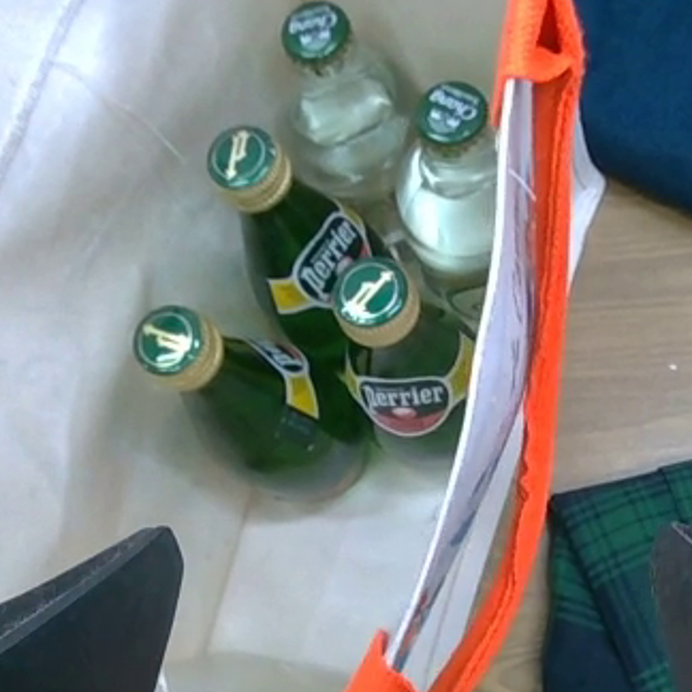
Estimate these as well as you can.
What's the grasp width for the green cap @ (317, 28) in inches?
Answer: Approximately 1.1 inches
the depth at the green cap @ (317, 28) in inches?
Answer: Approximately 12.6 inches
How far is the green Perrier bottle @ (302, 236) from me, looking through this camera in inches?
Answer: Approximately 13.0 inches
